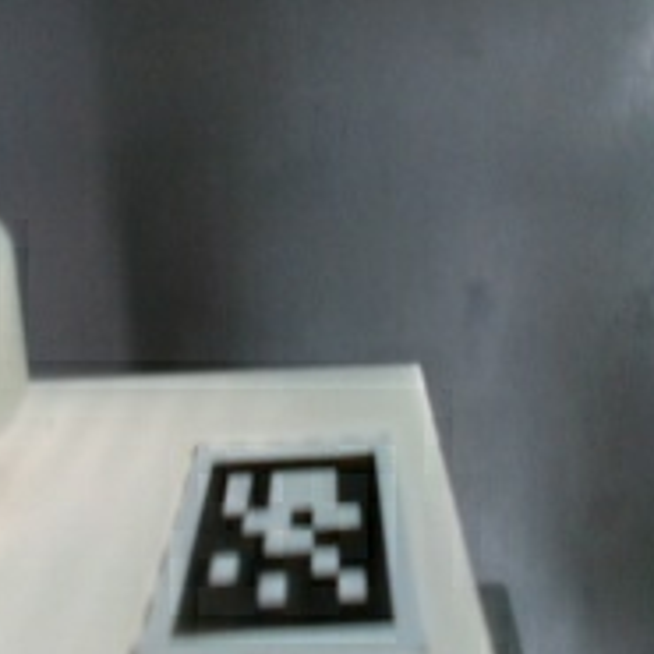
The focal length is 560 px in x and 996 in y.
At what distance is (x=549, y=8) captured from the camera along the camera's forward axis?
0.384ft

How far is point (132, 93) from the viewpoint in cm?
11.9

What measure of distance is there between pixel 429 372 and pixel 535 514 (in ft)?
0.12

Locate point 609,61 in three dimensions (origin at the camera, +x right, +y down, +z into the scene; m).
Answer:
(0.061, -0.032, 0.119)

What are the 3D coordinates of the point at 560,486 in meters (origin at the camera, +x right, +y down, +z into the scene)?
(0.058, 0.022, 0.138)

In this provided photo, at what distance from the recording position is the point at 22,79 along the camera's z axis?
11.8cm

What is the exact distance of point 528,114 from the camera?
12.1cm

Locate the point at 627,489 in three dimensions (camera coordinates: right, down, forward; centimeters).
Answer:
(7.6, 2.3, 13.9)

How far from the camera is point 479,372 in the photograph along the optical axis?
13.2cm

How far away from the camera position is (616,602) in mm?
145

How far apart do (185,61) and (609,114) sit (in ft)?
0.30

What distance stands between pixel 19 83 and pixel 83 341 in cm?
3.3

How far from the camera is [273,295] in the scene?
0.419ft

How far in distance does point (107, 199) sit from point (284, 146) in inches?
1.53

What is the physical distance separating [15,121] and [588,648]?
0.511ft

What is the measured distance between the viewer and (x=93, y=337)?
12.9cm

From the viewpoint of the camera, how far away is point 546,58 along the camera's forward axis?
0.390ft

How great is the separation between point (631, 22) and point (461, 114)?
37mm
